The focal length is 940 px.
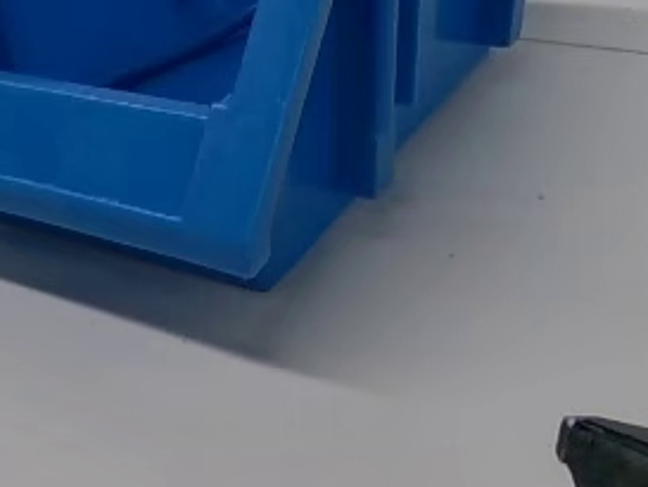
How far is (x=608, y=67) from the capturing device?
0.29 metres

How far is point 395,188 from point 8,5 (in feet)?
0.36

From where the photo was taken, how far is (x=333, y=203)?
0.21 m

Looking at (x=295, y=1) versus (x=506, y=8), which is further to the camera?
(x=506, y=8)

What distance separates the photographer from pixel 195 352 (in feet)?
0.62

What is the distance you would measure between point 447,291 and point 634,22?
155 mm

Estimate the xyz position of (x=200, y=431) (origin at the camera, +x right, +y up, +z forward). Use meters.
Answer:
(-0.022, -0.035, 0.170)

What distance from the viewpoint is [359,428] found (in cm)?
17.0

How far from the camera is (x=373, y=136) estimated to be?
197 mm

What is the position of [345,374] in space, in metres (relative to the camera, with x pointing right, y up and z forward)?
(0.004, -0.026, 0.183)

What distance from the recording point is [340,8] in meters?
0.19

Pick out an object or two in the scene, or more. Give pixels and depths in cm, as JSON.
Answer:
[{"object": "bin", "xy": [191, 22], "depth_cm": 30.9}]

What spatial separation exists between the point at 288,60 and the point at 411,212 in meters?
0.07

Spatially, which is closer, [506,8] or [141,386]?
[141,386]

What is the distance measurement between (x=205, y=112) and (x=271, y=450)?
0.203ft

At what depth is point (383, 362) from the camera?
0.609 ft

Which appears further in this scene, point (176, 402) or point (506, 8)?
point (506, 8)

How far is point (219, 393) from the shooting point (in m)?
0.18
